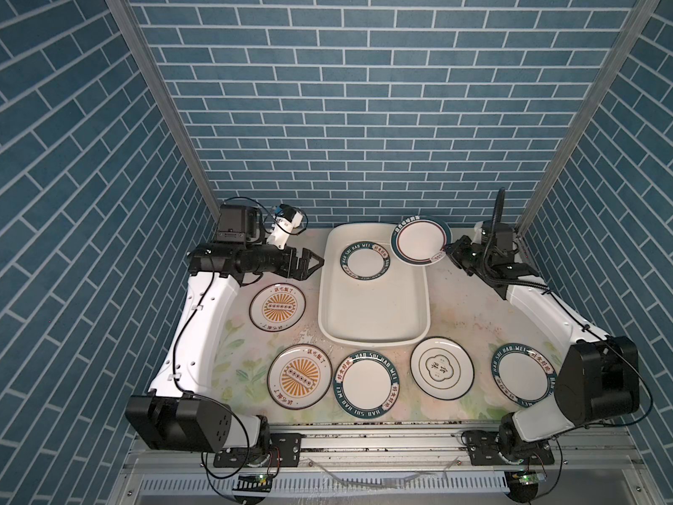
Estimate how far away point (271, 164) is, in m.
1.052
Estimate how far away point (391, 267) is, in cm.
110.4
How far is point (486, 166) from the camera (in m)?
1.058
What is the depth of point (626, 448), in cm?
77.2
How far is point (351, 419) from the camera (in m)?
0.795
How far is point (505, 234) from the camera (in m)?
0.662
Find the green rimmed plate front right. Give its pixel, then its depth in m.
(525, 376), 0.872 m
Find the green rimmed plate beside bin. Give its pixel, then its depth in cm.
(364, 260), 112.2 cm
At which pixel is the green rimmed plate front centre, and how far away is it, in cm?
(366, 384), 84.8 cm
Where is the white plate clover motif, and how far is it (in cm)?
(441, 368), 88.1 cm
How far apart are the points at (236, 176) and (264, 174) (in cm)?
10.1
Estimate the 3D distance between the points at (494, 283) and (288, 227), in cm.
44.6
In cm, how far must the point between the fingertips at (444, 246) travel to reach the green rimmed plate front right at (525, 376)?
42.8
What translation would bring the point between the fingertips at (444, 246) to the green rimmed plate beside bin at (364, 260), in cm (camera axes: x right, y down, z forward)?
-22.8, 4.2, 23.7
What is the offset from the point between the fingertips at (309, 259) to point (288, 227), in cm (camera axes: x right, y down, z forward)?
-3.1, -6.6, -8.0
